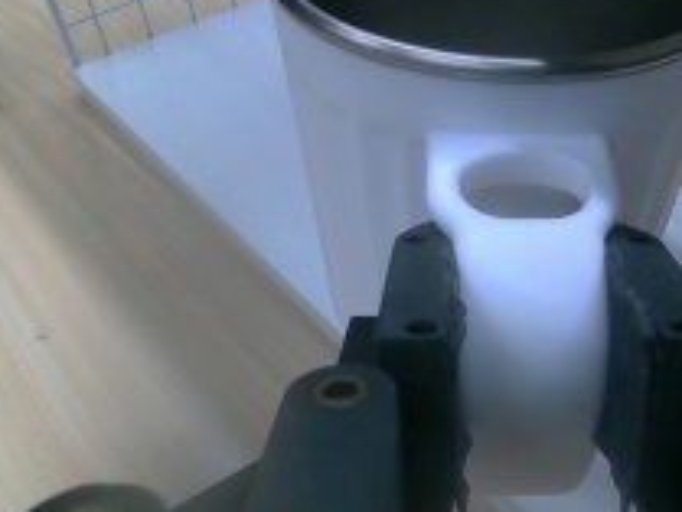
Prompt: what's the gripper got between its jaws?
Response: the white handle of the cup

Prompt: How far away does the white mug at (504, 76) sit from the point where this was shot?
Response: Somewhere near 3.5 in.

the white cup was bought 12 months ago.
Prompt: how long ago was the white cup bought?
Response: it was bought 12 months ago.

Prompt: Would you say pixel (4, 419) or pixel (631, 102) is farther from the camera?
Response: The farther one is pixel (4, 419).

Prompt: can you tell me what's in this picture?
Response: a dark robot gripper is closed around the white handle of a big white cup with a shiny metal rim, with a light wooden surface, a white board and some wire grid around it.

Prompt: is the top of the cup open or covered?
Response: open

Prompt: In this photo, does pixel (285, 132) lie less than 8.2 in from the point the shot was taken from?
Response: No.

